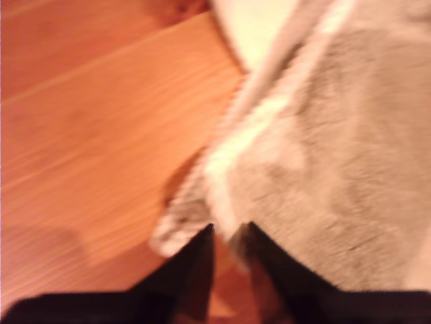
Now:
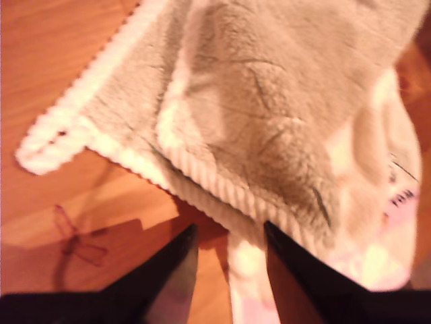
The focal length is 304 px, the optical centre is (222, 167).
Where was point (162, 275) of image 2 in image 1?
on the gripper
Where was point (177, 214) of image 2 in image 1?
hidden
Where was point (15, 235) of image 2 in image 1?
hidden
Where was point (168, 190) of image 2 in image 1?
hidden
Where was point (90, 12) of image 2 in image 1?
[211, 112]
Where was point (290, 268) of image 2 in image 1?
on the gripper
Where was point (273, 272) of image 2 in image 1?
on the gripper
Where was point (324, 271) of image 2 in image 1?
on the gripper
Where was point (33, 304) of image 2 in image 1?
on the gripper
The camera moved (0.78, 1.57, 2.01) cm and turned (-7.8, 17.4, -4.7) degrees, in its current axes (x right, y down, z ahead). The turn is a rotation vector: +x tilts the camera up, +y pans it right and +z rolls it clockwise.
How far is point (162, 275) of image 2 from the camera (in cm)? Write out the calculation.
Same point in image 1: it moves with the camera, so can't triangulate
Estimated depth: about 8.8 cm
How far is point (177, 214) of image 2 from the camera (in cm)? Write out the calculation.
Same point in image 1: hidden, so can't triangulate
Estimated depth: about 17.9 cm
